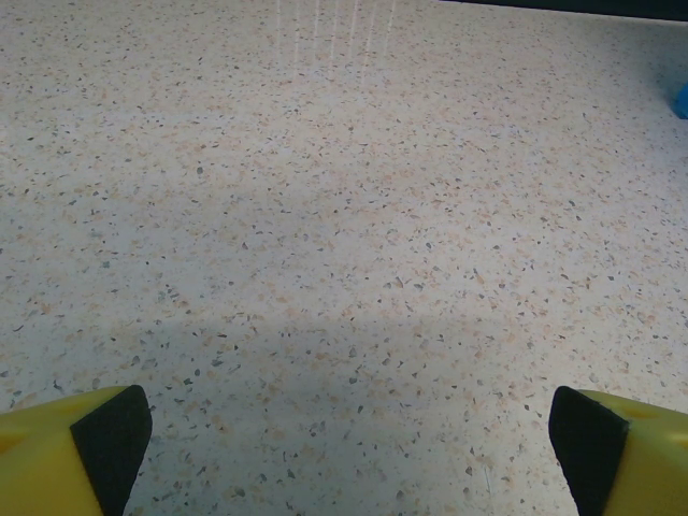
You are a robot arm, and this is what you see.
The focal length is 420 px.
Which one is closer up, pixel 298,81 or pixel 436,419? Answer: pixel 436,419
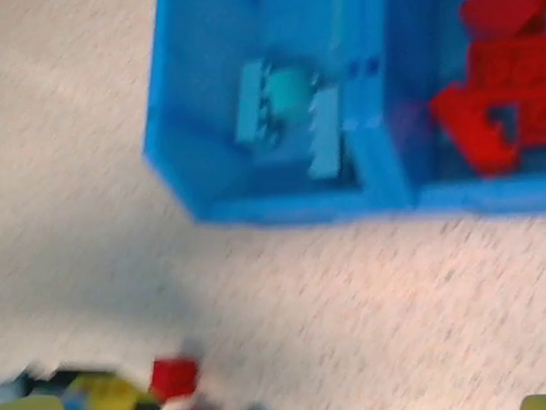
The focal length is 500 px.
Which one is closer up, pixel 459,36 or pixel 501,44? Answer: pixel 501,44
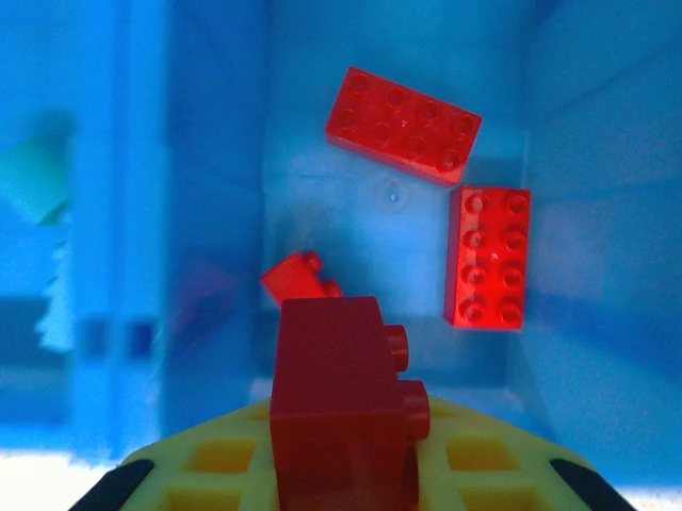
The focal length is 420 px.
Which one is closer up, pixel 419,177 or pixel 350,493? Answer: pixel 350,493
